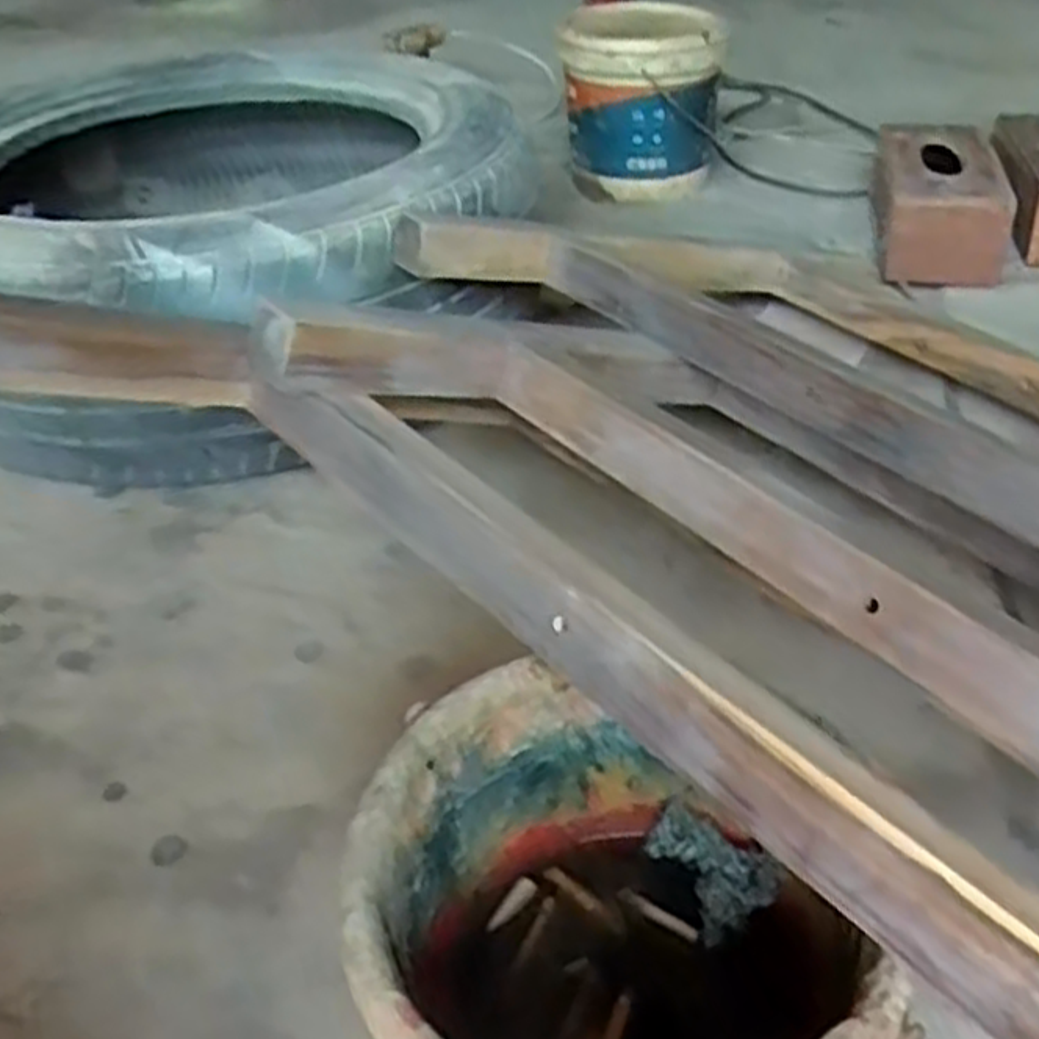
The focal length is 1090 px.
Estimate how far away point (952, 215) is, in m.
1.230
